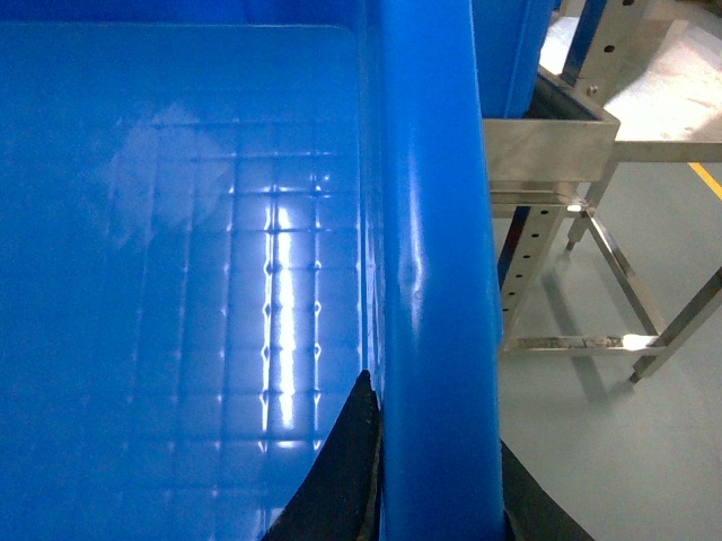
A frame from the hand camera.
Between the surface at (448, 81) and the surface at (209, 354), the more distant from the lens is the surface at (209, 354).
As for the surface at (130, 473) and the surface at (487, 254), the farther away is the surface at (130, 473).
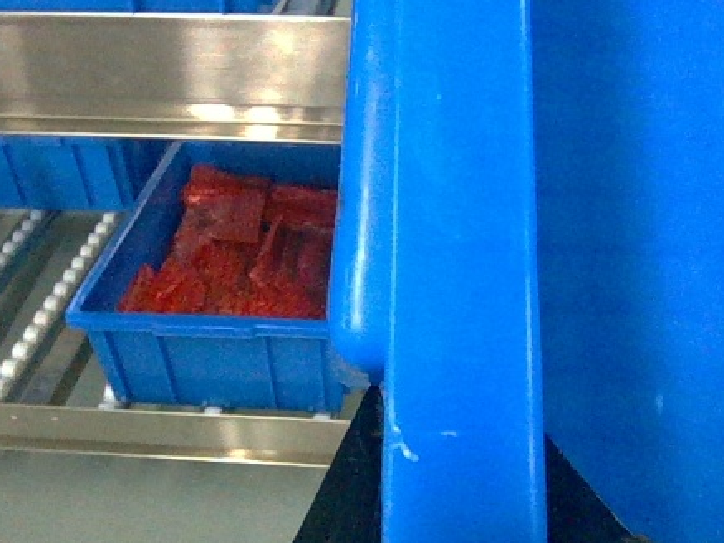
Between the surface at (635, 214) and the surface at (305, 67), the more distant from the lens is the surface at (305, 67).
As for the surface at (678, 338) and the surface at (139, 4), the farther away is the surface at (139, 4).
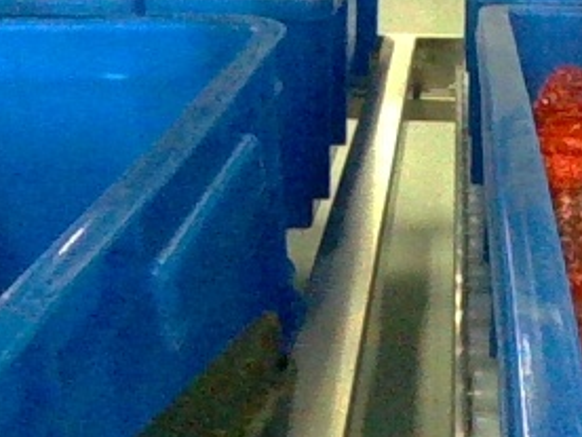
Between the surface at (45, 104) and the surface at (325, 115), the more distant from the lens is the surface at (325, 115).
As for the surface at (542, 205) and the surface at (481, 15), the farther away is the surface at (481, 15).
